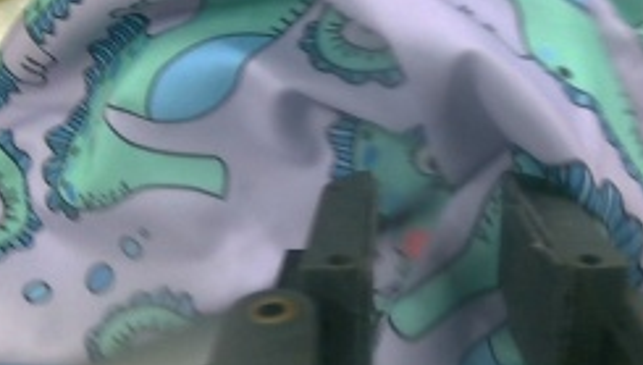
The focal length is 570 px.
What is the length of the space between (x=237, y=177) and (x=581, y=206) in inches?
2.93

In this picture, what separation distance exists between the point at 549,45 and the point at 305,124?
0.050 metres

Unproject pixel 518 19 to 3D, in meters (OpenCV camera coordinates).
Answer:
(0.032, -0.027, 0.091)

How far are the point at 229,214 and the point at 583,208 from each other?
0.260ft

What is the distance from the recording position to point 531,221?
8.0 centimetres

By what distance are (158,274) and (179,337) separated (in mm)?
27

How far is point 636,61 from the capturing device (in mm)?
98

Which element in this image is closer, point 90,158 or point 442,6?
point 442,6

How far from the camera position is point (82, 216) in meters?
0.156

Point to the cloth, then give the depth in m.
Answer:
(358, 93), 0.107 m

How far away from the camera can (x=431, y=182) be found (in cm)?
10.2

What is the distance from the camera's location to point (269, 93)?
0.115 metres

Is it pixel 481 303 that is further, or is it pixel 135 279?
pixel 135 279

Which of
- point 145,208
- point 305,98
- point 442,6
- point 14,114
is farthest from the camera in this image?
point 14,114

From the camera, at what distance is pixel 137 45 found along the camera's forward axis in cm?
13.1

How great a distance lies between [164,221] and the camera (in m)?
0.139

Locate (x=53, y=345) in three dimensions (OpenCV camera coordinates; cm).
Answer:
(-6.7, 4.1, 15.2)

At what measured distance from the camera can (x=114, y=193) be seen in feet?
0.469
